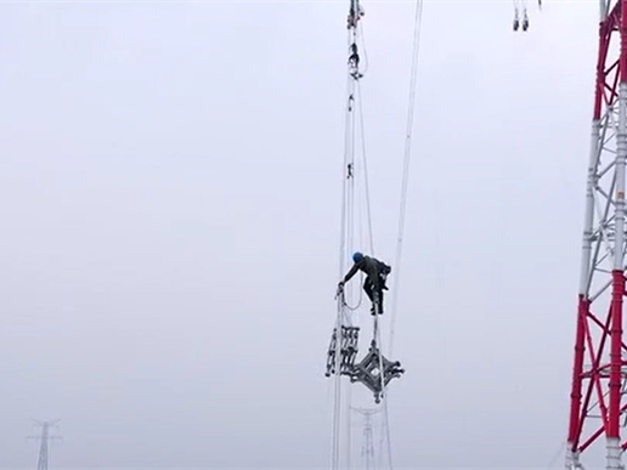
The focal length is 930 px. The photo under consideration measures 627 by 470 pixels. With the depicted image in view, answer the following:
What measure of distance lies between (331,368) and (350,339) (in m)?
0.79

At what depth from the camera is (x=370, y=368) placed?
769 inches

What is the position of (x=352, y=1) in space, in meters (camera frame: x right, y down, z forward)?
(0.93, -5.48, 21.90)

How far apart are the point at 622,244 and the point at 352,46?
9.77 metres

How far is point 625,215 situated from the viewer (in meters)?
25.9

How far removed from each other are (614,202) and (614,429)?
6.32 m

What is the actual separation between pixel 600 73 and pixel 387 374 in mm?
14330

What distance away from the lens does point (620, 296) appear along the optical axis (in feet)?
81.2

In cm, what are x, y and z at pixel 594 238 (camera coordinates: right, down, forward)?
(853, 11, 2793)

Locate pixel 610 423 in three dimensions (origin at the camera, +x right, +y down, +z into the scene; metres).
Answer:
(7.83, 4.97, 24.27)

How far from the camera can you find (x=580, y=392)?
90.1 feet

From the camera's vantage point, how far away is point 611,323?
81.5 ft

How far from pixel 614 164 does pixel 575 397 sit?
7.02 metres

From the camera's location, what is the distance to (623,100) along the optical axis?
86.4 feet

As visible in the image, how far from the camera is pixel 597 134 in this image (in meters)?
28.4

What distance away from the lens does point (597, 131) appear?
2837cm

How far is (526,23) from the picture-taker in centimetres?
2847
